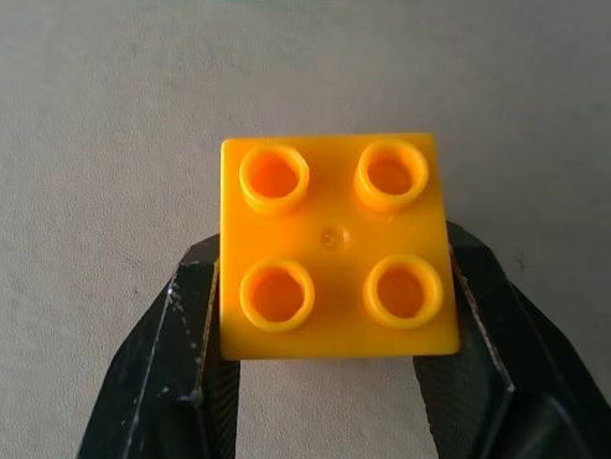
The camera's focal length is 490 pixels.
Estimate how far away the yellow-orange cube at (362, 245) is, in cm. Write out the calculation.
Physical size ≈ 3.4 cm
Opposite edges: (220, 250), (448, 243)
Size in the image = √((448 − 220)² + (250 − 243)²) = 228 px
Depth = focal length × physical size / size in the image = 490 × 3.4 / 228 = 7.3 cm
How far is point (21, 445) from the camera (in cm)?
10.5
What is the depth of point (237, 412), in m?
0.094
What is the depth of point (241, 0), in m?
0.137
